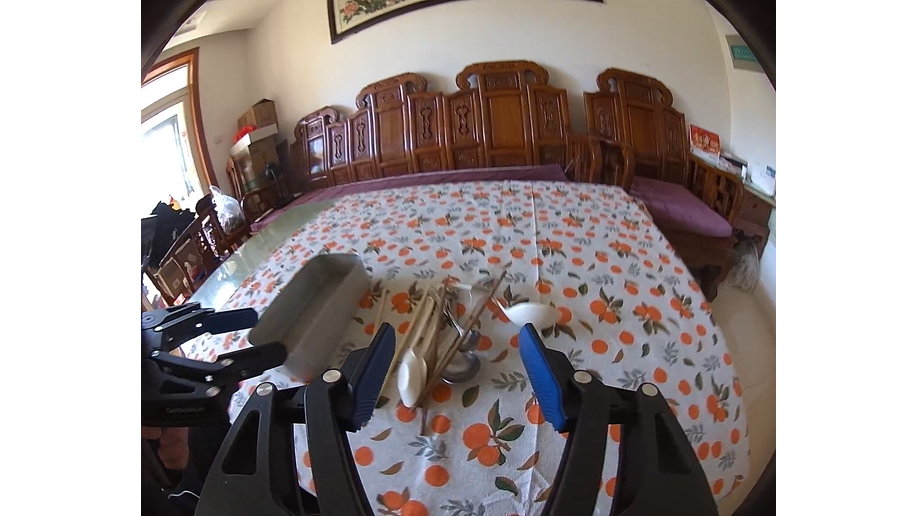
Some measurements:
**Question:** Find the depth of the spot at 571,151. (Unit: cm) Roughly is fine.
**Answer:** roughly 100 cm

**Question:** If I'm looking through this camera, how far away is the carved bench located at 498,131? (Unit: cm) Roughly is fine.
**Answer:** roughly 119 cm

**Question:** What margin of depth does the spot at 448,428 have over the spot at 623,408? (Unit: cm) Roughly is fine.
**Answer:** roughly 14 cm

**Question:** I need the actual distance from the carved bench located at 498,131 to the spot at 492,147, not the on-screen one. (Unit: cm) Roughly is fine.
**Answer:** roughly 10 cm

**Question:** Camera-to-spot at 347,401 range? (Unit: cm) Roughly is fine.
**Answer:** roughly 7 cm

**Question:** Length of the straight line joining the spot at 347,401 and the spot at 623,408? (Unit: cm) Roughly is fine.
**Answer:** roughly 9 cm

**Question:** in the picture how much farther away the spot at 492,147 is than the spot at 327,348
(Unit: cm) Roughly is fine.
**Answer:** roughly 96 cm

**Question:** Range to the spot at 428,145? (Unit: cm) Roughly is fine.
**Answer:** roughly 132 cm

